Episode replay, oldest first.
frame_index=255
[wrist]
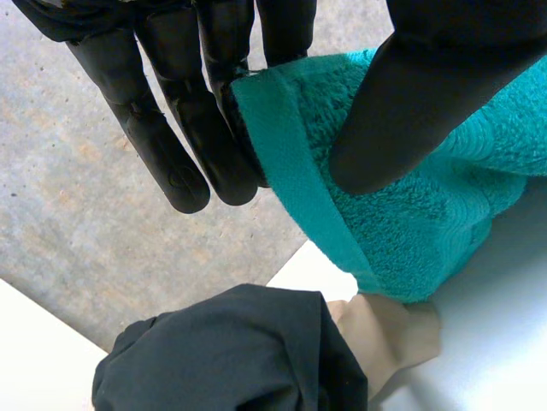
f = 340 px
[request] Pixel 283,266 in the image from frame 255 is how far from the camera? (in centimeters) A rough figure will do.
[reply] 73
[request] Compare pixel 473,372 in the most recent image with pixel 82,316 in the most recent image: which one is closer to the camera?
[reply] pixel 473,372 in the most recent image
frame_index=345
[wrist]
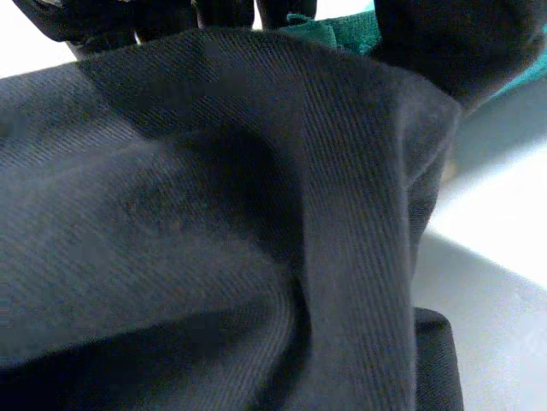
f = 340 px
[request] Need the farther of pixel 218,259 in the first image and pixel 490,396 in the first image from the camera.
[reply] pixel 218,259 in the first image
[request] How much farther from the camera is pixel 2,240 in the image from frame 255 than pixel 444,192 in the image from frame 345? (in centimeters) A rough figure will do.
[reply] 39
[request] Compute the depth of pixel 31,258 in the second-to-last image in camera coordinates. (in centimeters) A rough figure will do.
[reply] 59
